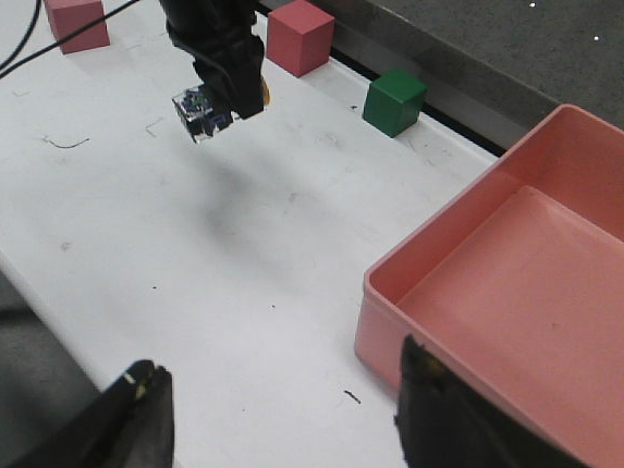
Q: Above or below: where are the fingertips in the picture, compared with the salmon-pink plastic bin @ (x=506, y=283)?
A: below
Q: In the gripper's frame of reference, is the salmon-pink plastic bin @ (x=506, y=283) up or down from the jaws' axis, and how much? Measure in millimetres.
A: down: 135
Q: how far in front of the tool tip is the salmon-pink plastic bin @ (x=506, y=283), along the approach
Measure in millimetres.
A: 362
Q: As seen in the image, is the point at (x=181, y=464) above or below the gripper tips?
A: below
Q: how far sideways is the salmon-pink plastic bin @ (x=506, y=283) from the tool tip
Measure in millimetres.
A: right: 212
